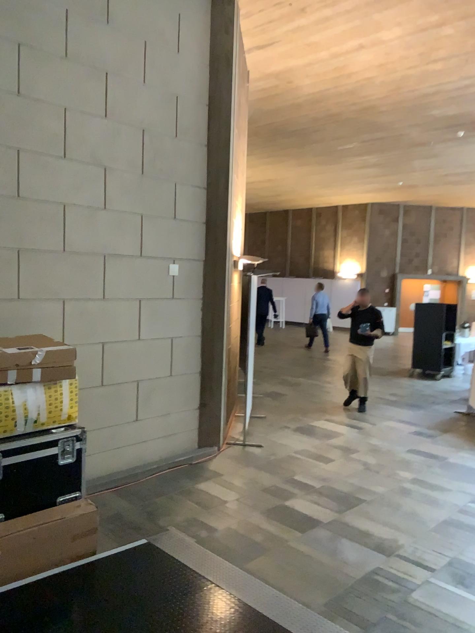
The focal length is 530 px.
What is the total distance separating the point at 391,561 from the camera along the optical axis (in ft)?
11.8

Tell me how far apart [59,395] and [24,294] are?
1.09 meters

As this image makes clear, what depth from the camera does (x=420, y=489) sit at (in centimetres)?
481

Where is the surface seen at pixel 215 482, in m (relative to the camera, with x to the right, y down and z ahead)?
(-0.21, 1.53, 4.82)

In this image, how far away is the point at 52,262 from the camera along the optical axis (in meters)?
4.40

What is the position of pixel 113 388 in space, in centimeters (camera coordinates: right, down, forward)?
(-115, 68, 488)

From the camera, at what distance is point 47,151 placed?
4.28 metres

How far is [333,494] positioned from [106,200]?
328 centimetres

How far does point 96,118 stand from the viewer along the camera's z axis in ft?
14.9

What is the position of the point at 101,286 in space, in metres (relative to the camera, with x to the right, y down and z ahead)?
(-1.23, -0.25, 4.74)

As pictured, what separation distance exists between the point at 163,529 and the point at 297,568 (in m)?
1.05

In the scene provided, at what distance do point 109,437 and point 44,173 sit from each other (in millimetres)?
2384

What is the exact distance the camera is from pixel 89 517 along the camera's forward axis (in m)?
3.54

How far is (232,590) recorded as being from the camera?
319 cm

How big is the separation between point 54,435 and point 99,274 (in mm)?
1656

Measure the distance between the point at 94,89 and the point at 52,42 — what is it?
45 cm

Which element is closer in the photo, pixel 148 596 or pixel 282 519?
pixel 148 596

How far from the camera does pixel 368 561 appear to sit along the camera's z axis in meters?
3.58

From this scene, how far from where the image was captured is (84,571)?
345cm
